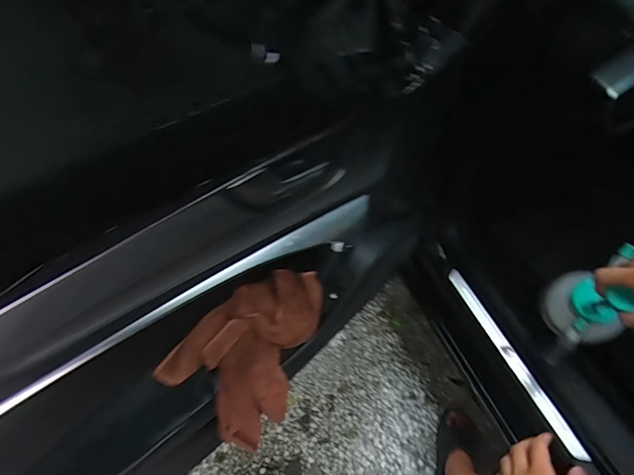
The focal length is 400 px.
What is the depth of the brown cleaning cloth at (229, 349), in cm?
60.2
